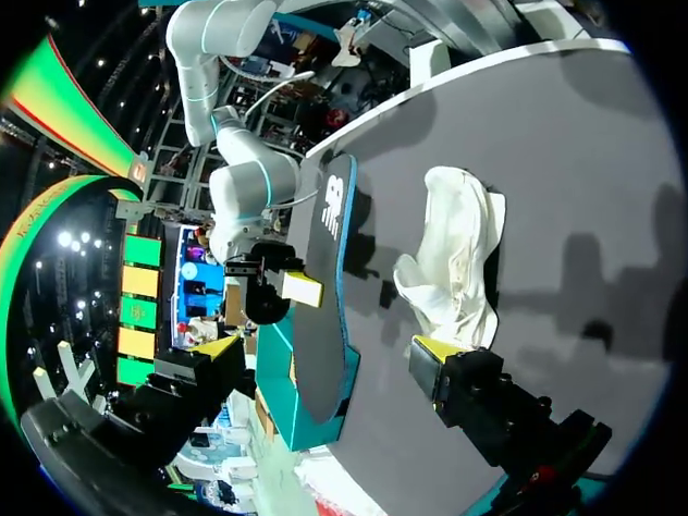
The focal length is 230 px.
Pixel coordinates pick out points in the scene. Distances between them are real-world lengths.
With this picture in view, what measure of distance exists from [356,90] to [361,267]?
8.147 ft

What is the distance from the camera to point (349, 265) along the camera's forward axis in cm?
56.7

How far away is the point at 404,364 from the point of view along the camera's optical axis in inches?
14.79

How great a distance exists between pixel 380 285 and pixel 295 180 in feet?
0.882

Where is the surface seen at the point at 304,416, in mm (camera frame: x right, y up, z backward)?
(-85, -350, -417)

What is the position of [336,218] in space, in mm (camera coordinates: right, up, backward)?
(-6, 33, -187)

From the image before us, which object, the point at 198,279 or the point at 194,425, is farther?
the point at 198,279

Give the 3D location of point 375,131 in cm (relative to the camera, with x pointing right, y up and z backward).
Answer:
(8.5, 33.8, -54.6)

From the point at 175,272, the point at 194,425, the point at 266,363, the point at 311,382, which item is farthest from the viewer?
the point at 175,272

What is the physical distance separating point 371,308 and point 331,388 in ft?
1.022

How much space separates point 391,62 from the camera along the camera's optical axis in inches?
54.62

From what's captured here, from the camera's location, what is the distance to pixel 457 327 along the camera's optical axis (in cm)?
21.3

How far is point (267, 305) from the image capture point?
0.289 metres

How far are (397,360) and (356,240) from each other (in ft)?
0.971

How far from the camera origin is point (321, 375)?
18.9 cm

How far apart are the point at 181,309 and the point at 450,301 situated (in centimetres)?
766.0

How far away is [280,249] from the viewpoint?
0.914 feet

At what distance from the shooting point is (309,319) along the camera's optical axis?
214 millimetres

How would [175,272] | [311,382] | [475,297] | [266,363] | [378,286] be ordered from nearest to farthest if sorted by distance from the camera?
[311,382] < [475,297] < [378,286] < [266,363] < [175,272]

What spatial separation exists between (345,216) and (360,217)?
38.4cm

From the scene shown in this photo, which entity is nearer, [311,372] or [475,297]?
[311,372]

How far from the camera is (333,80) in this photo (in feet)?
8.505

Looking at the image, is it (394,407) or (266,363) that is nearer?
(394,407)
